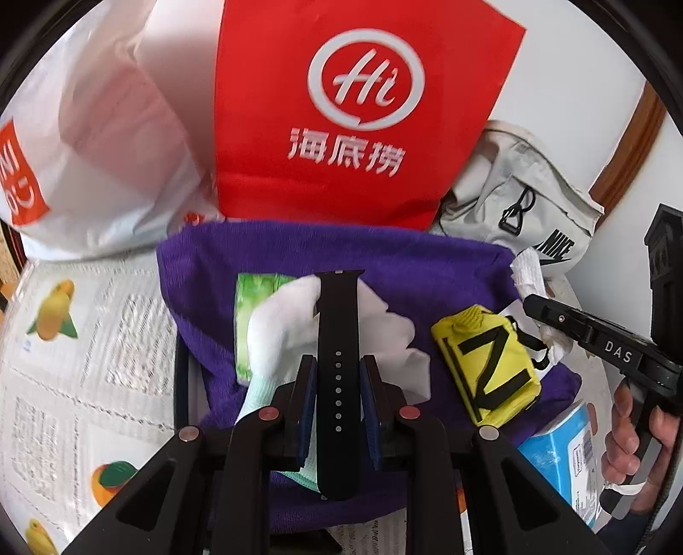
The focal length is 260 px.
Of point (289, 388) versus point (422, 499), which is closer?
point (422, 499)

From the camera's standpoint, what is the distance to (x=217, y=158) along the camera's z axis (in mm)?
190

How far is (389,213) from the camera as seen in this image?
9.76 inches

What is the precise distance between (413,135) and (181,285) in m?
0.21

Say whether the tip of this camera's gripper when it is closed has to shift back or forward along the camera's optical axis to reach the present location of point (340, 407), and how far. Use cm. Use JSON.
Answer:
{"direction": "back", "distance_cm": 2.4}

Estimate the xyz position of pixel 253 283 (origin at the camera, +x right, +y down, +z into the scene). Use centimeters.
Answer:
(-5.6, -0.9, 16.9)

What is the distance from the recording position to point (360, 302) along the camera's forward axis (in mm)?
148

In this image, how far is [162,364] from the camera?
0.493ft

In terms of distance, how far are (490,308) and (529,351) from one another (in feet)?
0.26

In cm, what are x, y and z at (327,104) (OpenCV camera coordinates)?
(-0.7, -14.1, 15.5)

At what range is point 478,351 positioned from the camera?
0.616 feet

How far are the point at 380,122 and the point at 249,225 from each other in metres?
0.13

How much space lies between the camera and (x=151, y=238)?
0.18m

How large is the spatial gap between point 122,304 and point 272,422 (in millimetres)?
184

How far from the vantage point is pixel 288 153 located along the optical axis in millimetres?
191

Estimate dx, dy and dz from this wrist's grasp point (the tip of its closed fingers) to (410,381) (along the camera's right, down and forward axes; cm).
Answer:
(4.0, 1.1, 0.3)

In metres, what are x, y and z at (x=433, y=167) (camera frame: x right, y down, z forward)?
(0.087, -0.117, 0.206)

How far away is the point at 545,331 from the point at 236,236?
257mm

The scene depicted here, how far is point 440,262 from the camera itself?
0.26m

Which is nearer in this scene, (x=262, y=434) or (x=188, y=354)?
(x=262, y=434)

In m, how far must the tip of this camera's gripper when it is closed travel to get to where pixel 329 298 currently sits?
0.04

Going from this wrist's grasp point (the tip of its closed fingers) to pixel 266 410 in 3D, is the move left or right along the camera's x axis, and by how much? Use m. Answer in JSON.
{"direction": "left", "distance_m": 0.022}

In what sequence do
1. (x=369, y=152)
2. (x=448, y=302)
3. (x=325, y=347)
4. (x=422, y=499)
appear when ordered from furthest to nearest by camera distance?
1. (x=448, y=302)
2. (x=369, y=152)
3. (x=325, y=347)
4. (x=422, y=499)

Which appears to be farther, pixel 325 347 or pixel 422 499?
pixel 325 347

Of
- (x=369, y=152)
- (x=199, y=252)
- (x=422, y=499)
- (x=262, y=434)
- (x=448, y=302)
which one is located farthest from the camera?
(x=448, y=302)

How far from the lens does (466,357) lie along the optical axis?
18.8cm

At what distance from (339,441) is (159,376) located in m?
0.13
